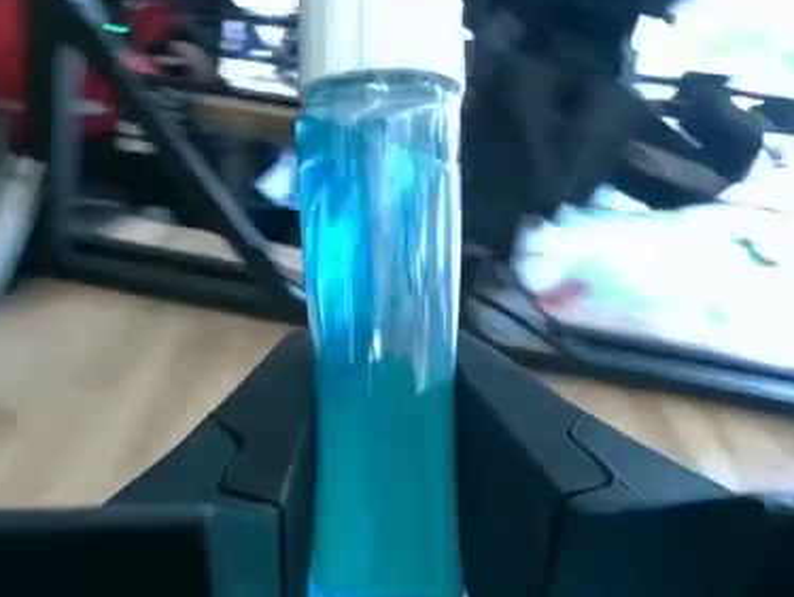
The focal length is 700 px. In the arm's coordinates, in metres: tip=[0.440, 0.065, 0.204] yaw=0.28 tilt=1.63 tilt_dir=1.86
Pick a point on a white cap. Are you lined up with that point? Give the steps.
White cap: pixel (383, 9)
Where the gripper would land if it went straight down: (385, 365)
Gap right in the image ≈ -0.008 m
Gap up in the image ≈ -0.007 m (measured in the arm's xy plane; from this camera angle, the point appears above the landing spot)
Image right, in the arm's axes = (cos(yaw), sin(yaw)) = (cos(0.28), sin(0.28)) = (0.961, 0.276)
Image up, in the arm's axes = (-sin(yaw), cos(yaw)) = (-0.276, 0.961)
Move = gap right × image right + gap up × image up = -0.008 × (0.961, 0.276) + (-0.007) × (-0.276, 0.961) = (-0.006, -0.009) m
Target = tip + move = (0.440, 0.065) + (-0.006, -0.009) = (0.434, 0.056) m
Distance to move = √((-0.006)² + (-0.009)²) = 0.011 m
Lined up (within 0.02 m)? 0.011 < 0.02, so yes
